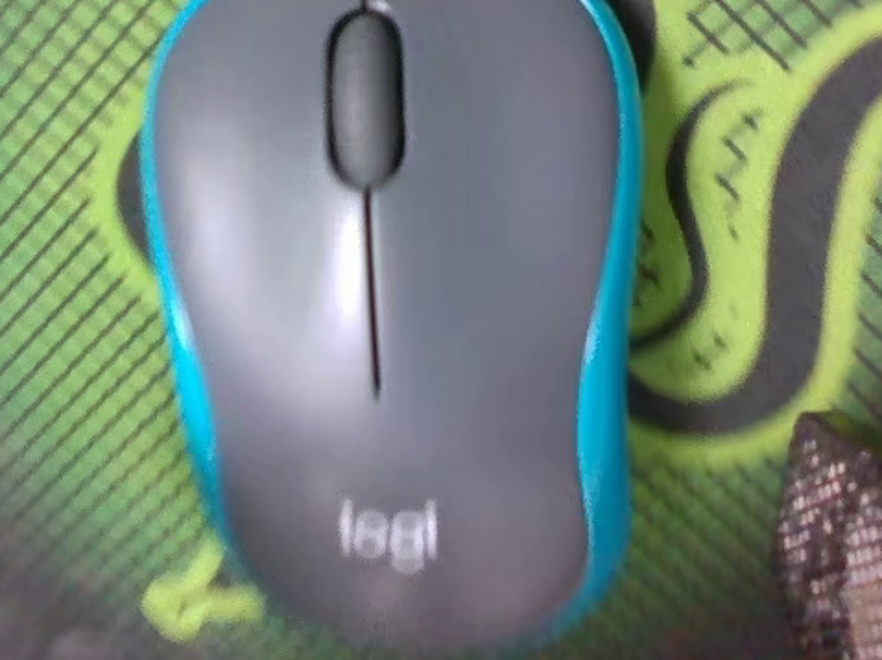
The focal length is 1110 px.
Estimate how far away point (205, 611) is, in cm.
17.6
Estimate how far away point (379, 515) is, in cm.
12.3
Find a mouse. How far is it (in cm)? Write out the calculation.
Location: (392, 144)
Edges: (159, 285), (631, 285)
Span in pixels = 631 − 159 = 472 px
Real span ≈ 5.3 cm
Distance = focal length × real span / span in pixels = 1110 × 5.3 / 472 = 12.5 cm
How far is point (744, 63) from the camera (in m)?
0.14
